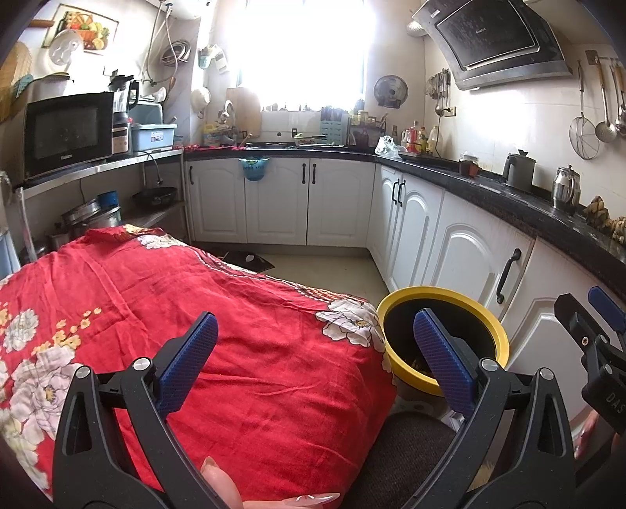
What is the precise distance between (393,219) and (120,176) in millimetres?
1689

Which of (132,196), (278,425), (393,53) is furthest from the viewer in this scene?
(393,53)

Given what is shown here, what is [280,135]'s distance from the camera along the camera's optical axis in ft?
6.049

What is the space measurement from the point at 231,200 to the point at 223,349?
1.411m

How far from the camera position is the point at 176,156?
1.337 metres

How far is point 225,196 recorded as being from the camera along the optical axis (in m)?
1.498

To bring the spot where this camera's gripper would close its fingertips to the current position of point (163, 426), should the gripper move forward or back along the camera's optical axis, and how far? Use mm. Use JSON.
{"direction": "back", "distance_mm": 91}

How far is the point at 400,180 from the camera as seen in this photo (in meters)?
1.052

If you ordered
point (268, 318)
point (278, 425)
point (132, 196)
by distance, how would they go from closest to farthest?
point (278, 425)
point (268, 318)
point (132, 196)

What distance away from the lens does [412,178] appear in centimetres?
92.6

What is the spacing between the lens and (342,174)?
1.449 metres

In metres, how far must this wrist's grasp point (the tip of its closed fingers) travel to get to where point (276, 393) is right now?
0.130

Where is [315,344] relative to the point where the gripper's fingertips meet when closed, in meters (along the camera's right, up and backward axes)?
(0.004, -0.078, -0.141)

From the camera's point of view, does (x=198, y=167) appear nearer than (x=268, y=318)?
No

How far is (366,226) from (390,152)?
0.526 m

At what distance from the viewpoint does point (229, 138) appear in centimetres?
168.3

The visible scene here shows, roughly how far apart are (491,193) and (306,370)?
1.622 ft

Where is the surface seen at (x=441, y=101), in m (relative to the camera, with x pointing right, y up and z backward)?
(0.987, 1.130, -1.397)

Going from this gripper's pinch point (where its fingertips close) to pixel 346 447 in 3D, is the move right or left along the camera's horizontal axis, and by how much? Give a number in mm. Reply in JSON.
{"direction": "right", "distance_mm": 31}

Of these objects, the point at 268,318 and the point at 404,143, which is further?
the point at 404,143

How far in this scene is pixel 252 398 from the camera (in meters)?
0.193

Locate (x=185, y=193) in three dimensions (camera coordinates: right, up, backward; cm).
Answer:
(-87.0, 37.9, -144.9)

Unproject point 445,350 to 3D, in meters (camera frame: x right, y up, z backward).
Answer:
(0.051, -0.039, -0.077)

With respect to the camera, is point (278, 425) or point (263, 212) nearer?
point (278, 425)

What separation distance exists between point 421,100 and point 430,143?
58.0 cm

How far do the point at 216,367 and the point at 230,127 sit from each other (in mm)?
1883

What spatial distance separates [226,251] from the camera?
1.660 metres
